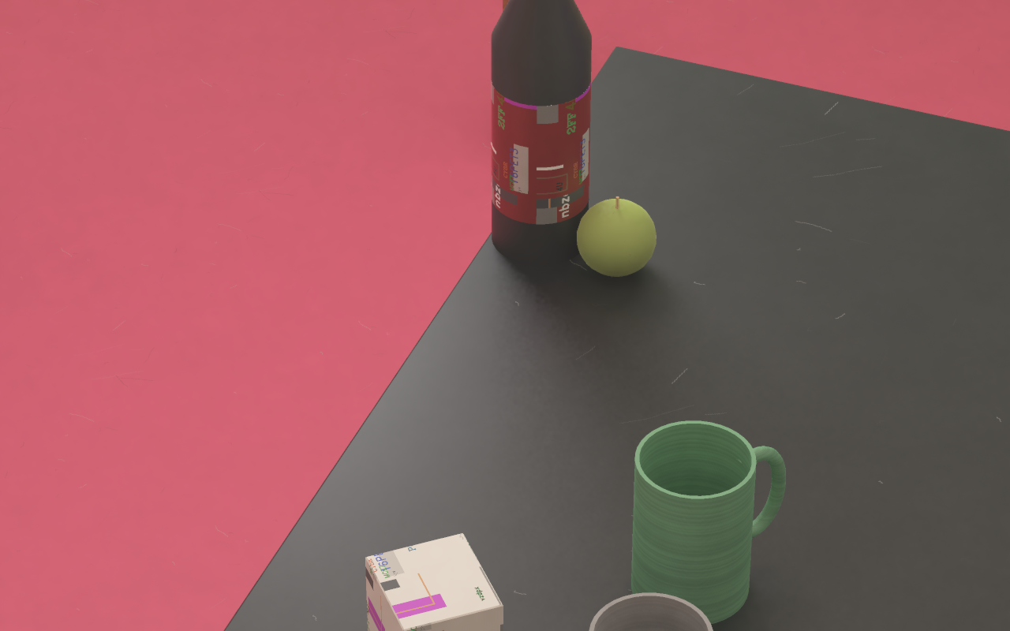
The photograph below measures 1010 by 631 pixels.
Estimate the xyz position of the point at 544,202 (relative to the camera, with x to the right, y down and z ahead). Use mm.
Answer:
(31, -87, 2636)

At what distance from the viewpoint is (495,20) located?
175.08 inches

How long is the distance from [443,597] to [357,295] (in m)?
1.82

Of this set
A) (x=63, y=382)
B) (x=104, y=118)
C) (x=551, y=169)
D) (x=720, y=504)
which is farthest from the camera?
(x=104, y=118)

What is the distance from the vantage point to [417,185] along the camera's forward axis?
4158 millimetres

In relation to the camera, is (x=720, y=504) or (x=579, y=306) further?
(x=579, y=306)

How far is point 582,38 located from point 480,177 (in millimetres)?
1603

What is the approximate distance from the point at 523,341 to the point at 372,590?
1.394 ft

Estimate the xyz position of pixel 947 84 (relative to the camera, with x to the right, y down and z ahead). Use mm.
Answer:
(557, -290, 4330)

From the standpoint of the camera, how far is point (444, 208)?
4121 mm

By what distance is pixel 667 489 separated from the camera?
7.787ft

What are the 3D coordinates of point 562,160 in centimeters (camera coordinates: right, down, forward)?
(4.3, -11.8, 261.7)

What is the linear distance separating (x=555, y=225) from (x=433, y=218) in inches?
57.47

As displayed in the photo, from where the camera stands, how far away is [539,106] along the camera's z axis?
2.58m

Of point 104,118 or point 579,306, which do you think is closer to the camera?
point 579,306

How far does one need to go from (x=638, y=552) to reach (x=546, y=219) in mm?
390

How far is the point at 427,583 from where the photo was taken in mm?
2193

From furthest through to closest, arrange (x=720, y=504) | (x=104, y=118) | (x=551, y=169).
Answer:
(x=104, y=118)
(x=551, y=169)
(x=720, y=504)

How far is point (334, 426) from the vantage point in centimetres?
379.8

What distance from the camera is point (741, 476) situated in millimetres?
2345

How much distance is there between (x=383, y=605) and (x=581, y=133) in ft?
1.80

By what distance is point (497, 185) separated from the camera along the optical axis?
265.1 cm

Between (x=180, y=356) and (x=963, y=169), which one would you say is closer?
(x=963, y=169)
